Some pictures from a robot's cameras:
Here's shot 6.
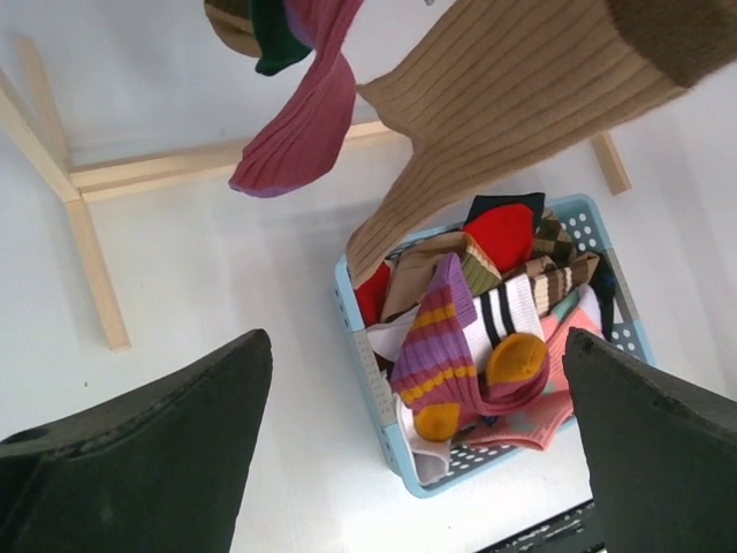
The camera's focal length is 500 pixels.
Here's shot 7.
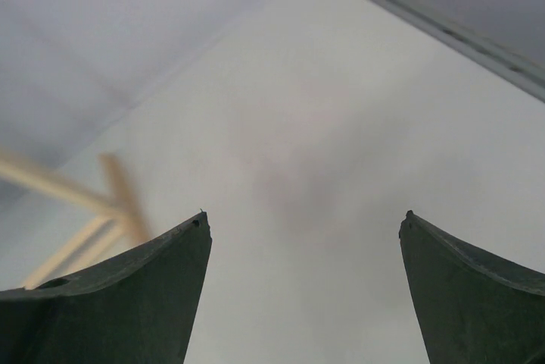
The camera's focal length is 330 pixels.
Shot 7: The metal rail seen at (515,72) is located 27.0cm from the end effector's fingertips.
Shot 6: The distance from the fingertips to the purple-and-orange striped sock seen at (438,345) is 23.5cm.
